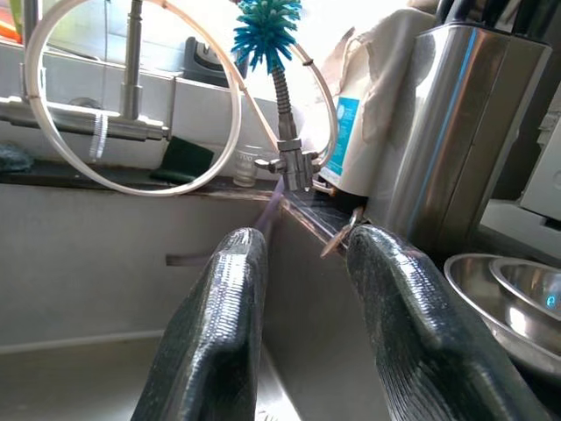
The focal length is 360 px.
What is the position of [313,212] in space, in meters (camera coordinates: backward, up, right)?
(-0.460, -0.005, 0.040)

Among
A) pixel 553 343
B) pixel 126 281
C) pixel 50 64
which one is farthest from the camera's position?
pixel 126 281

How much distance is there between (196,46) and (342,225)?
32.8 cm

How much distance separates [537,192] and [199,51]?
1.908 feet

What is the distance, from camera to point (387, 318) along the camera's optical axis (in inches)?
2.85

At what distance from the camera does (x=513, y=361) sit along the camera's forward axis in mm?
221

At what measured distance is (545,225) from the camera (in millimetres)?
556

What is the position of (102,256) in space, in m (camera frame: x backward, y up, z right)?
(-0.444, -0.061, -0.231)

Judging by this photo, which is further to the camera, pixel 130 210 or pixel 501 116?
pixel 130 210

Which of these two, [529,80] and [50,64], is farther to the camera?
[50,64]

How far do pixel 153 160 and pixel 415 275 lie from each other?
47.3 cm

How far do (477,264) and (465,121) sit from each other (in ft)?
0.472

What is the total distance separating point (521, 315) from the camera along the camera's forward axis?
0.857 ft

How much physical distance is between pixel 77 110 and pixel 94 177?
3.04 inches

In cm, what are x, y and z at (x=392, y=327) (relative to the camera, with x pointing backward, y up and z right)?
(-7.0, -2.4, 2.2)

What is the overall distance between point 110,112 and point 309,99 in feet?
0.923

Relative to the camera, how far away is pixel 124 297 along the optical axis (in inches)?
18.68

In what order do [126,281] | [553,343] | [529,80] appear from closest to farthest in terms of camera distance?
[553,343] < [529,80] < [126,281]

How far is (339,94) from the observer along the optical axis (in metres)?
0.504

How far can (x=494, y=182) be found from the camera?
0.385 metres

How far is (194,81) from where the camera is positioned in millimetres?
505

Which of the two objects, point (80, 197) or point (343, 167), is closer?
point (80, 197)

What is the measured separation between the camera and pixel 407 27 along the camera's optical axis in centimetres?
41.4
